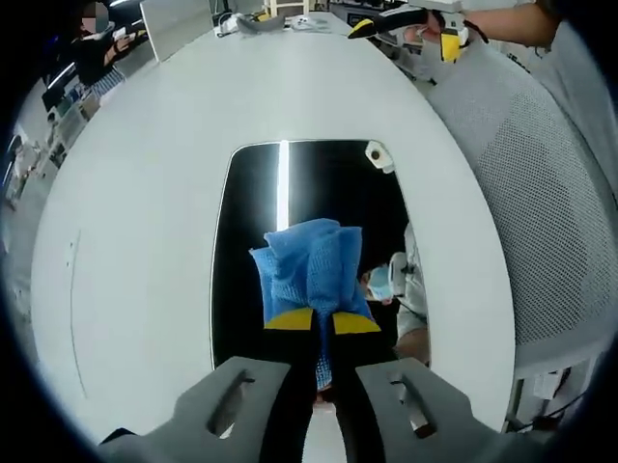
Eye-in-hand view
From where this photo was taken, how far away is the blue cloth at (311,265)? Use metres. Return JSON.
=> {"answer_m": 0.121}
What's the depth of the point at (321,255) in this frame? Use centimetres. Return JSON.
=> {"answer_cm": 12.2}
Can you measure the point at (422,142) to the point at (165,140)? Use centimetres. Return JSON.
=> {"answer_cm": 35.0}
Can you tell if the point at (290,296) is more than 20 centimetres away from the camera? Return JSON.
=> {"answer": false}
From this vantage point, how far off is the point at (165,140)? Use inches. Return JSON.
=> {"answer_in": 8.6}
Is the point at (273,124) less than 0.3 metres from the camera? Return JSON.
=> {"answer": true}
